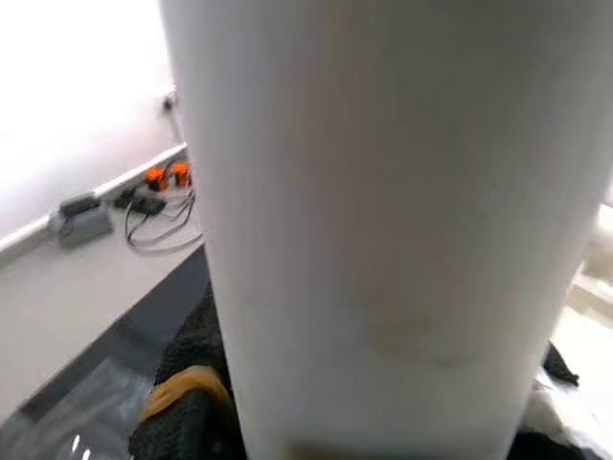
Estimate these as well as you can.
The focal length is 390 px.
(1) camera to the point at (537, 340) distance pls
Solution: 5.8 cm
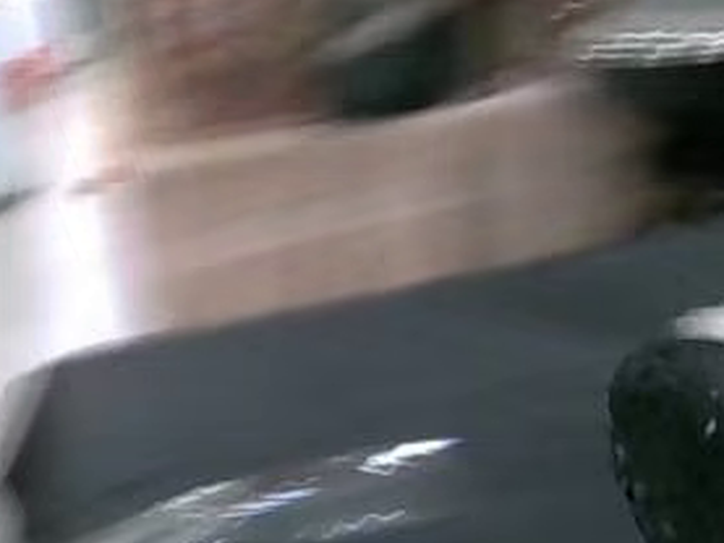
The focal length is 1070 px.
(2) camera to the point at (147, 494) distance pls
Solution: 42.3 cm
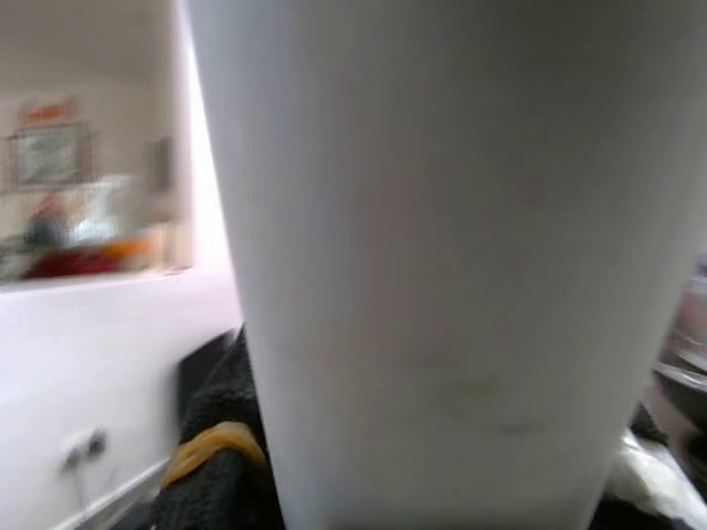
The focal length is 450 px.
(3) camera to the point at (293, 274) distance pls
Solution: 5.1 cm
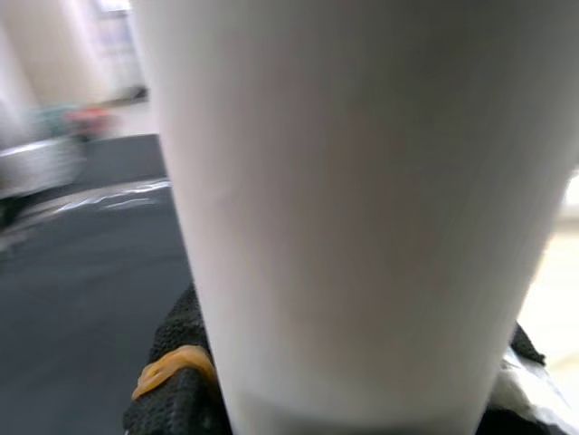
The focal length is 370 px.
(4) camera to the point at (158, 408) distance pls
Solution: 6.0 cm
